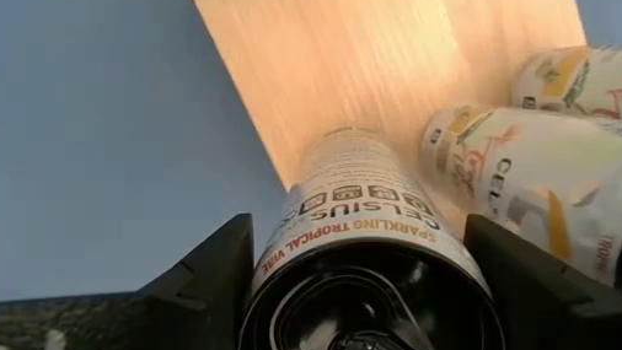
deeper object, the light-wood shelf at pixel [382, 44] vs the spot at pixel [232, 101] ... spot at pixel [232, 101]
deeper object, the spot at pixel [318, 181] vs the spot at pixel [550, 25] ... spot at pixel [550, 25]
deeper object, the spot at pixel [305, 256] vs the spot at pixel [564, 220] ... spot at pixel [564, 220]
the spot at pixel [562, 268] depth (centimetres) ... 7.6
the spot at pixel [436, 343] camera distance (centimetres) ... 8.1
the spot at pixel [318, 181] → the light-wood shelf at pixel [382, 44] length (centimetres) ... 12.7
